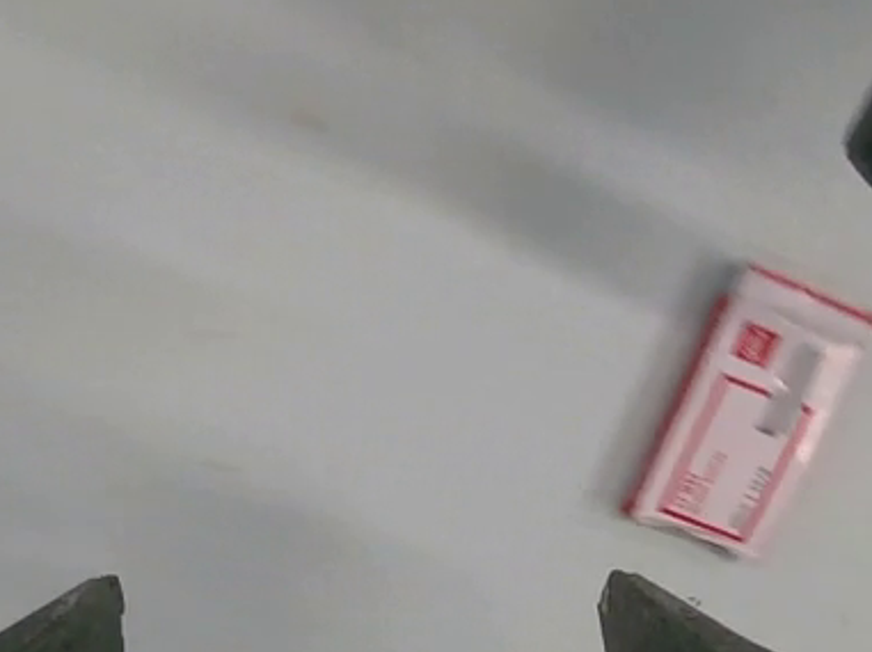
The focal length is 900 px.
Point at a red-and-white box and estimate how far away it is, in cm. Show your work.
Location: (781, 348)
Edge pixels: (696, 537), (809, 287)
Apparent size = sqrt((809 - 696)^2 + (537 - 287)^2) = 274 px
Actual size ≈ 7.9 cm
Depth = focal length * actual size / apparent size = 900 * 7.9 / 274 = 25.9 cm
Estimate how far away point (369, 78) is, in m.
0.245
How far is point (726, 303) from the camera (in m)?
0.250
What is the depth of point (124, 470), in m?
0.275
